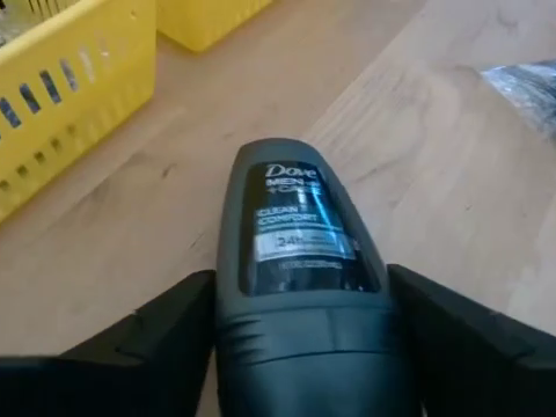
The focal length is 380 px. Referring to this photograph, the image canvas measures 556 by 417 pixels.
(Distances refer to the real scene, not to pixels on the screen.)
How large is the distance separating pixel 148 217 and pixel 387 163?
94mm

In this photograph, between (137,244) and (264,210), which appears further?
(137,244)

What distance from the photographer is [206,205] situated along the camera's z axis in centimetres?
13.7

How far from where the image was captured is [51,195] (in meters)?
0.137

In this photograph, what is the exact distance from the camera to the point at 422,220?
13.8 centimetres

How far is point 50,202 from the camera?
135 millimetres

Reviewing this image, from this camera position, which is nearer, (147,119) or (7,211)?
(7,211)

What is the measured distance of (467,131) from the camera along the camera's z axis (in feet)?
0.528

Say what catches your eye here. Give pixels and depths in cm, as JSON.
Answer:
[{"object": "dark Dove bottle", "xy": [298, 250], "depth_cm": 9.1}]

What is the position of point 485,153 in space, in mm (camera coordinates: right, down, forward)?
(84, -22, 155)

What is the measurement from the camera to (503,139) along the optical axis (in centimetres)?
15.9

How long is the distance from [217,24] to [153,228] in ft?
0.332

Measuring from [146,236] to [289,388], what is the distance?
0.260ft

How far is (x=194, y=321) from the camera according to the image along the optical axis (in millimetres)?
81

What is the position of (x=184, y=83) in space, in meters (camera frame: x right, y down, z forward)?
(-0.042, -0.056, 0.169)

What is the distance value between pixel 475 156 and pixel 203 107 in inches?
4.51

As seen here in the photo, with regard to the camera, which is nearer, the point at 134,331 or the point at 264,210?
the point at 134,331

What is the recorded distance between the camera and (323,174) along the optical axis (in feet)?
0.385
